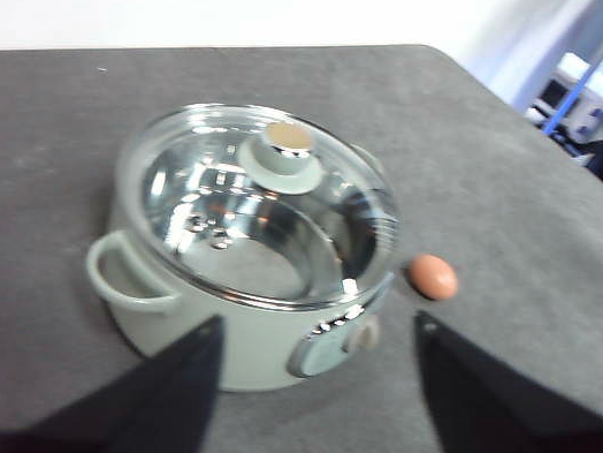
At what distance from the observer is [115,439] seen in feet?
0.256

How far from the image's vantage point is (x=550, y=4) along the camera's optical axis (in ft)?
4.391

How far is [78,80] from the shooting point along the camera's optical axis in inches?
27.32

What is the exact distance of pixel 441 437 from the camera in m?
0.112

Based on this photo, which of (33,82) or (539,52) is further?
(539,52)

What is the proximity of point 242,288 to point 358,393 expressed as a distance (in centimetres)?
14.9

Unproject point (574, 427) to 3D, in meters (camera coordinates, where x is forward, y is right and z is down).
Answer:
(0.075, 0.040, 0.029)

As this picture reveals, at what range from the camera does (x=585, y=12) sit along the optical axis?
4.825ft

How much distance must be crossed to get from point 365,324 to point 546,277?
39.0 centimetres

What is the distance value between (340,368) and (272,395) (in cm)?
7.5

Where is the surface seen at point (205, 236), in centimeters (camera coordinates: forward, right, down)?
(54.0, -9.9, 1.1)

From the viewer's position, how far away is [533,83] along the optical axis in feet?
5.293

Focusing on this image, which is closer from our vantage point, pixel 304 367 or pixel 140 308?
pixel 140 308

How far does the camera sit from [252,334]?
1.211ft

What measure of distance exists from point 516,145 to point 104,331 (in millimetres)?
766

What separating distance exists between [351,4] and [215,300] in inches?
31.21

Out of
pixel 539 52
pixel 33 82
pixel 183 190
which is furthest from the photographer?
pixel 539 52

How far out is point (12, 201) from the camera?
528mm

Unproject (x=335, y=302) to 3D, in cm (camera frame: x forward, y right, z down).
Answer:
(37.7, 2.5, 5.5)

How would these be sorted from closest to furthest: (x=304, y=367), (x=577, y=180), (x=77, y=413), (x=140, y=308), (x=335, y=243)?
(x=77, y=413), (x=140, y=308), (x=304, y=367), (x=335, y=243), (x=577, y=180)

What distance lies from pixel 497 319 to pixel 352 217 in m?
0.236

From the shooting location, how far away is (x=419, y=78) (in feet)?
3.322

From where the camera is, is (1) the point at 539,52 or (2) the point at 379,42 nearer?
(2) the point at 379,42
